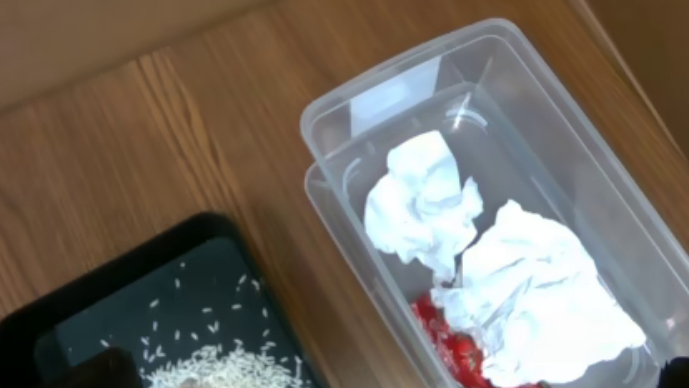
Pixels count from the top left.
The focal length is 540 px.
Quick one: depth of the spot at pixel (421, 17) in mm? 526
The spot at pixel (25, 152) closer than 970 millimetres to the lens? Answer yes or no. Yes
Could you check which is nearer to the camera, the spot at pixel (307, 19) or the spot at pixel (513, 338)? spot at pixel (513, 338)
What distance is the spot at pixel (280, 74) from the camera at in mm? 504
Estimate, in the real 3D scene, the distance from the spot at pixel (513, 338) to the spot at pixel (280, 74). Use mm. 307
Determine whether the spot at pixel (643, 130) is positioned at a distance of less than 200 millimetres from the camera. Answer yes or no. No
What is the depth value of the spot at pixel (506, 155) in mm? 479
